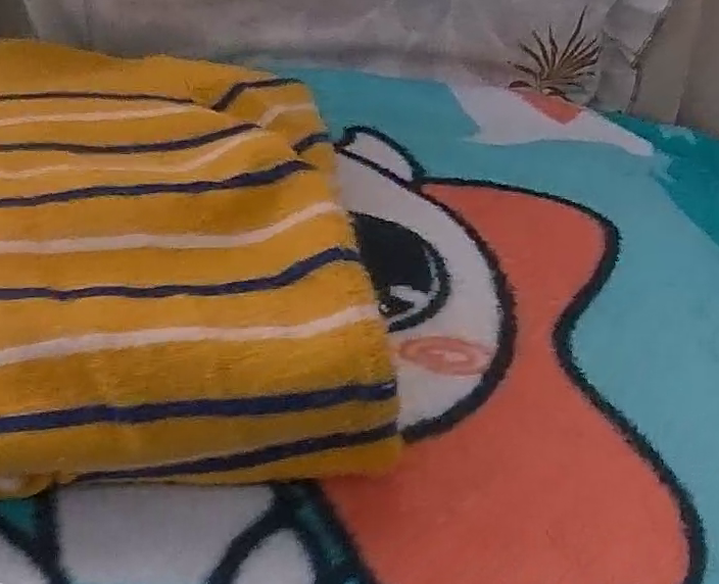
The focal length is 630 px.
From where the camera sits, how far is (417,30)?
403 millimetres

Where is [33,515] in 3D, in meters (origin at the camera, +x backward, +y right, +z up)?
(-0.178, -0.107, -0.072)

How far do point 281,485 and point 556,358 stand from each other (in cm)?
13.7

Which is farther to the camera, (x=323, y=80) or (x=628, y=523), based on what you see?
(x=323, y=80)

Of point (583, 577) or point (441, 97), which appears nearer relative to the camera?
point (583, 577)

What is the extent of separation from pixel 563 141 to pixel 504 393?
22.7 cm

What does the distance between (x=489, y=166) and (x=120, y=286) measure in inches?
10.08

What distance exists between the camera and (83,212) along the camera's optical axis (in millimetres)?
192

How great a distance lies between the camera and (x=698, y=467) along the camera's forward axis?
0.24m

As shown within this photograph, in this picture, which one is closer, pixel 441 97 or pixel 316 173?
pixel 316 173

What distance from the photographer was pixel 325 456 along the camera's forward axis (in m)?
0.20

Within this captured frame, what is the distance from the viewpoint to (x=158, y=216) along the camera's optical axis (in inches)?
7.70

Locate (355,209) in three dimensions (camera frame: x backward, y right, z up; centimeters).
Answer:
(-32.2, -0.1, 4.2)

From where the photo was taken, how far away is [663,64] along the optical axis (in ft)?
1.51

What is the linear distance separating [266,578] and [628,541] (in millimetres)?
138

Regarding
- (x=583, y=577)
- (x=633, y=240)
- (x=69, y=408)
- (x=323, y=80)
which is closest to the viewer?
(x=69, y=408)

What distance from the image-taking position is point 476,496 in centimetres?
21.5

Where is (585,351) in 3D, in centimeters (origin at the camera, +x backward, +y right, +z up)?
(-27.6, 10.5, -2.2)

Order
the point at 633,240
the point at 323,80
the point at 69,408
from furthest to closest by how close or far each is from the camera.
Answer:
1. the point at 323,80
2. the point at 633,240
3. the point at 69,408

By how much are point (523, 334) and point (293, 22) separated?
247 millimetres

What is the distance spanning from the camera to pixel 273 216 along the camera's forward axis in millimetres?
198

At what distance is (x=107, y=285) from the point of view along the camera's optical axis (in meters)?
0.18

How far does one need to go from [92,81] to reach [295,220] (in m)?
0.15
